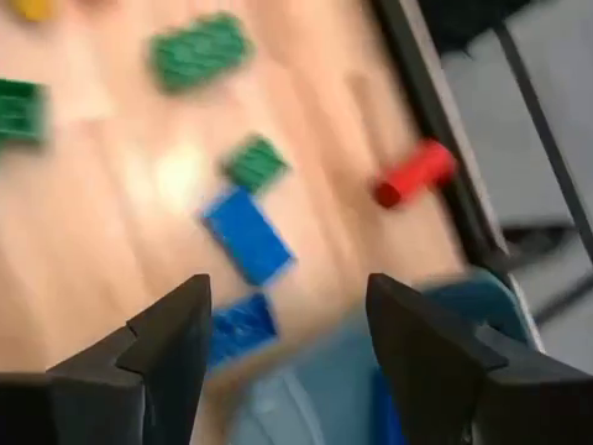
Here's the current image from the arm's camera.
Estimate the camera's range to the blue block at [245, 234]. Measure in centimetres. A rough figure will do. 26 centimetres
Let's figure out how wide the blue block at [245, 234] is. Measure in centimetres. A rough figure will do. 3 centimetres
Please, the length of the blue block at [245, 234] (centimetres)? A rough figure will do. 6 centimetres
